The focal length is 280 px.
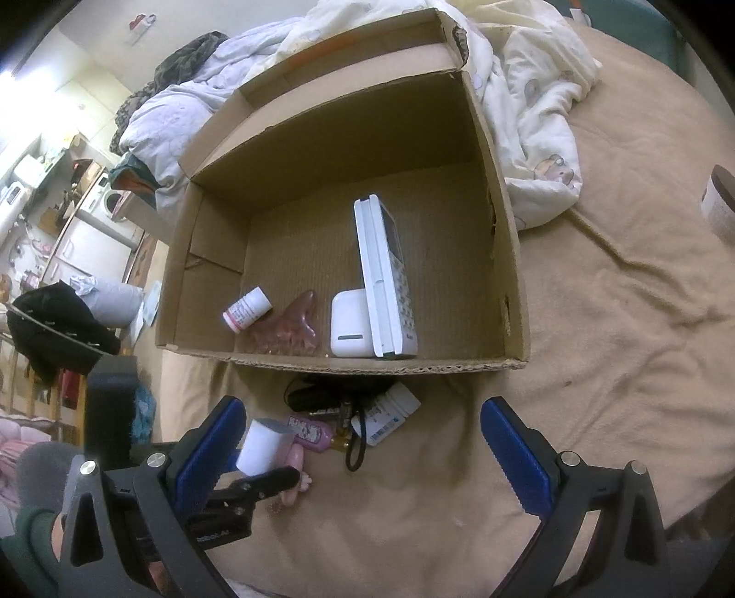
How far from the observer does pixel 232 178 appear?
0.241m

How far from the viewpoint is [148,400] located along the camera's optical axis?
106.9cm

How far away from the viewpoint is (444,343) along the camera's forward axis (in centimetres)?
19.9

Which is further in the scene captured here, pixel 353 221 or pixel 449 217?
pixel 353 221

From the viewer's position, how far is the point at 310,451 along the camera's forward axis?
211 millimetres

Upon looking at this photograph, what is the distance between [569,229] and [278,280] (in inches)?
11.18

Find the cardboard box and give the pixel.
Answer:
(368, 365)

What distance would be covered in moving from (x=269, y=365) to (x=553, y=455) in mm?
137

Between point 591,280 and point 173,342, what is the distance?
0.367 m

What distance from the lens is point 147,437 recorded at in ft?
3.254

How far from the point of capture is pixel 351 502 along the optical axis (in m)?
0.183

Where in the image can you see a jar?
[721,207]

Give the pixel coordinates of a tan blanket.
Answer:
(620, 322)

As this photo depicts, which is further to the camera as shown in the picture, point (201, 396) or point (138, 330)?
point (138, 330)

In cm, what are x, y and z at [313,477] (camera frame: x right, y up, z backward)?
(-4.3, -12.8, -20.1)

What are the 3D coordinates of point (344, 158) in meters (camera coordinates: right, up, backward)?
(-0.019, 0.144, -0.225)

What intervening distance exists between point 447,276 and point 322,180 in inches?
6.26

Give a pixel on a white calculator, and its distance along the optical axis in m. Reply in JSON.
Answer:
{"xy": [386, 281], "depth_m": 0.187}

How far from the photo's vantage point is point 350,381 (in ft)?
0.684

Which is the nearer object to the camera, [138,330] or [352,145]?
[352,145]

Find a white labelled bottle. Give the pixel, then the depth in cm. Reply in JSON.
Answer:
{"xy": [391, 414], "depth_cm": 18.4}

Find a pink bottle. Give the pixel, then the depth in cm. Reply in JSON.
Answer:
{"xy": [310, 431], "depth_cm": 21.0}

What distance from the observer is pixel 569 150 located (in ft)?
0.586
